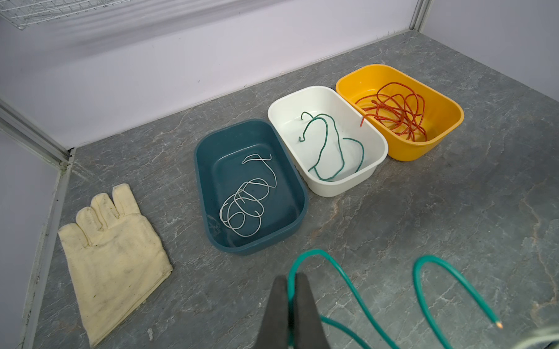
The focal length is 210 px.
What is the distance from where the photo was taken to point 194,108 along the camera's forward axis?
59.4cm

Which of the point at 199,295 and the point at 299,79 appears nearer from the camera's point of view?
the point at 199,295

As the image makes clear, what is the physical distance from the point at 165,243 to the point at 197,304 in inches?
4.78

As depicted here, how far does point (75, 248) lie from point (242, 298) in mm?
320

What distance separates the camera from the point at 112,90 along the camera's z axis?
529 millimetres

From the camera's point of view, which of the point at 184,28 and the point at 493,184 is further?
the point at 184,28

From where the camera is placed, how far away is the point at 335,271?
1.067 ft

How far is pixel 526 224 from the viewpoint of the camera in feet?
1.076

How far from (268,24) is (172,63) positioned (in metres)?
0.275

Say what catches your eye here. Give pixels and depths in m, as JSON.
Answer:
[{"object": "blue tub", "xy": [301, 193], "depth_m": 0.344}]

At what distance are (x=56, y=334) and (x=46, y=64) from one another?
1.595 ft

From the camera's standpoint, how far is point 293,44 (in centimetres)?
62.6

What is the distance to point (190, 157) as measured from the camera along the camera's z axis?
0.493 m

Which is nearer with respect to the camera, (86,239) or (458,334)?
(458,334)

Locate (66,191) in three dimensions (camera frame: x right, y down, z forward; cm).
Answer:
(-47.8, 3.5, 48.6)

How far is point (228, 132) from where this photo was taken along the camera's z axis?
1.449ft

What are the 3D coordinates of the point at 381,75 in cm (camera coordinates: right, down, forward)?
(25.7, -23.4, 51.2)

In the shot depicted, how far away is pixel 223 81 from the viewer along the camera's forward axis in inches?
24.38
